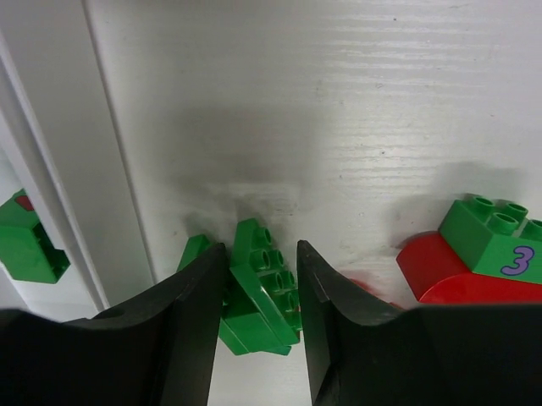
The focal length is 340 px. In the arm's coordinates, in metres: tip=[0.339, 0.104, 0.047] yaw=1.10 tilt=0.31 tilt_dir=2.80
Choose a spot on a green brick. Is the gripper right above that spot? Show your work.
Green brick: pixel (494, 238)
Going straight down, the gripper lands at: (260, 248)
Offset right in the picture ≈ 0.091 m
Offset up in the picture ≈ 0.015 m
Picture right, in the arm's axes = (cos(yaw), sin(yaw)) = (cos(1.10), sin(1.10)) = (0.454, 0.891)
Picture up, in the arm's axes = (-sin(yaw), cos(yaw)) = (-0.891, 0.454)
Move = offset right × picture right + offset up × picture up = 0.091 × (0.454, 0.891) + 0.015 × (-0.891, 0.454) = (0.028, 0.088) m
Goal = tip + move = (0.339, 0.104) + (0.028, 0.088) = (0.367, 0.192) m
Length of the move = √(0.028² + 0.088²) = 0.092 m
Lined up (within 0.02 m)? 0.092 ≥ 0.02, so no
